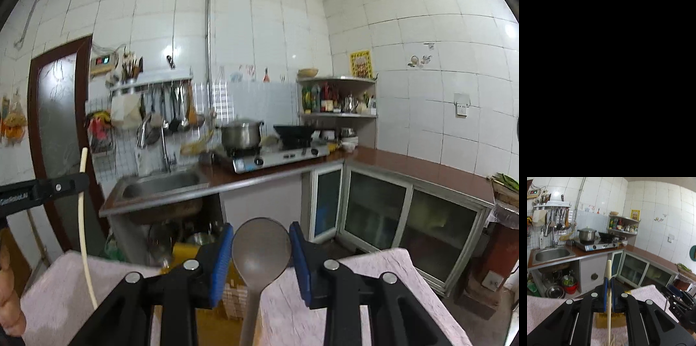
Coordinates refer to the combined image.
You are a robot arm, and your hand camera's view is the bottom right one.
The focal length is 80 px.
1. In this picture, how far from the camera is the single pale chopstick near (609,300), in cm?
Depth: 11 cm.
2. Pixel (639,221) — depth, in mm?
I'd estimate 1703 mm.
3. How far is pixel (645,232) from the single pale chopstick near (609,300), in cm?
Roughly 192 cm.
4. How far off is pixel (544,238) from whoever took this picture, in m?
About 0.82 m.
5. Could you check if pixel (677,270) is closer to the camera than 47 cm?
no
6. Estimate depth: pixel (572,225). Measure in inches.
44 in.
